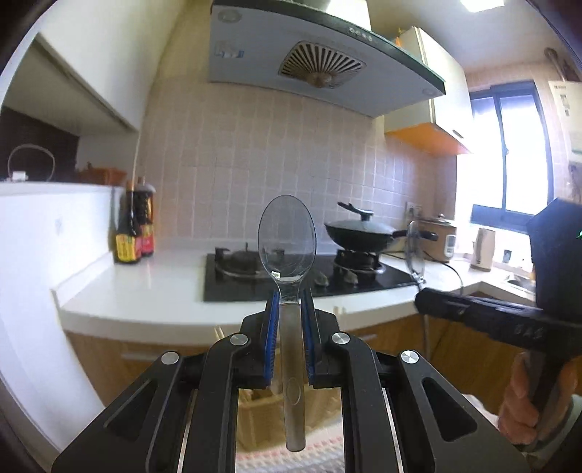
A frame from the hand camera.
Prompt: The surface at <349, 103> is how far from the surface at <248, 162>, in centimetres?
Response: Around 60.7 cm.

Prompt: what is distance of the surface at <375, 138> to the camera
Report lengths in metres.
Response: That's 1.091 m.

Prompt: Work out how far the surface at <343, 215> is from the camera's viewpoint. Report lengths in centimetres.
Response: 111.0 cm.

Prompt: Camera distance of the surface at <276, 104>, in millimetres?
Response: Roughly 890 mm.

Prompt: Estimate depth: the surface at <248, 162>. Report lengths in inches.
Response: 35.7 in from the camera.

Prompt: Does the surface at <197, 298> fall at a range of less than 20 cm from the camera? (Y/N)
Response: N

